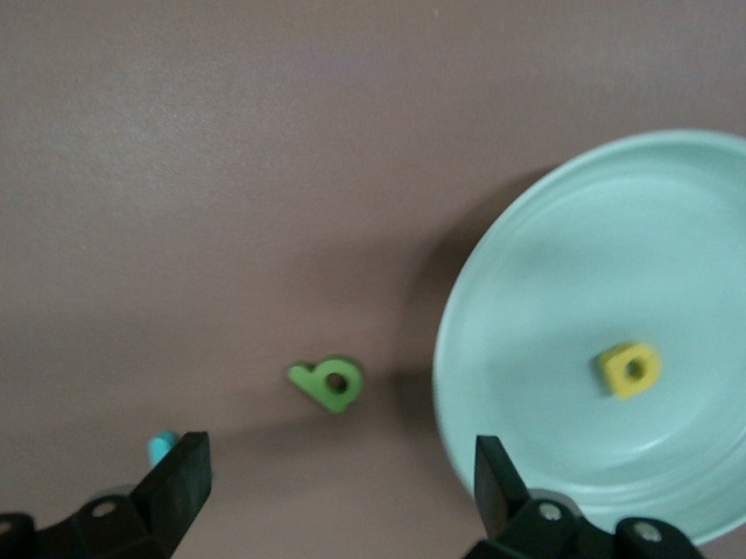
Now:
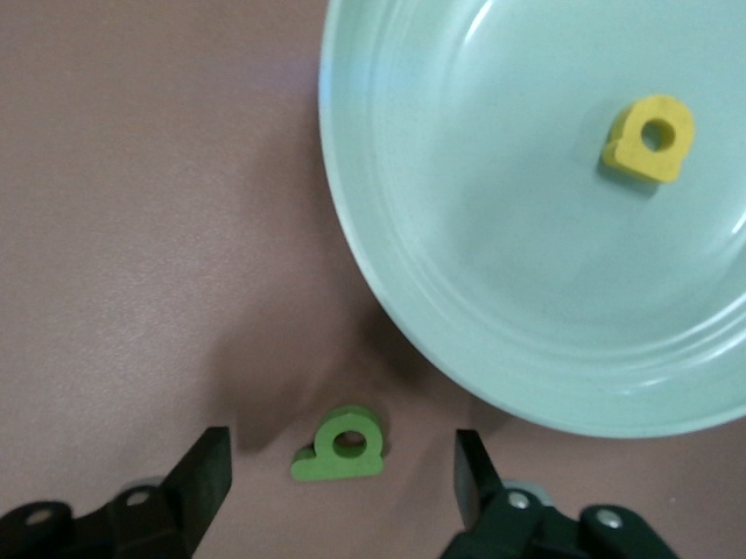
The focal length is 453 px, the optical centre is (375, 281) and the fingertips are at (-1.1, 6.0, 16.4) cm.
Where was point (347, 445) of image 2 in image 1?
[331, 382]
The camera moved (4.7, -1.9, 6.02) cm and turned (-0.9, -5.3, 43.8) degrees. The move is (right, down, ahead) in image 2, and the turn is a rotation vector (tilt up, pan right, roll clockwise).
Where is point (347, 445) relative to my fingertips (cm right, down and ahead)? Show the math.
Same point in image 1: (331, 382)
Lens distortion: small
Without the rotation = (331, 382) rotated by (0.9, 5.3, -43.8) degrees = (449, 363)
Disparity in x = 449 - 347 = 102 px
Pixels from centre = 449 - 375 = 74 px
Depth = (focal length · move right - pixels from centre · move ahead) / disparity = (453 · 4.7 - 74 · 6.02) / 102 = (2129.1 - 445.48) / 102 = 1683.62 / 102 = 16.5 cm
Right of the camera = (x - centre x) · depth / focal length = (347 - 375) · 16.5 / 453 = -1.0 cm
Down from the camera = (y - centre y) · depth / focal length = (445 - 281) · 16.5 / 453 = 6.0 cm
From the fingertips = (right, down, depth) - fingertips = (-1.0, 6.0, 16.5) - (-1.1, 6.0, 16.4) = (0.1, 0.0, 0.1) cm
Would the fingertips close on that exact spot? yes
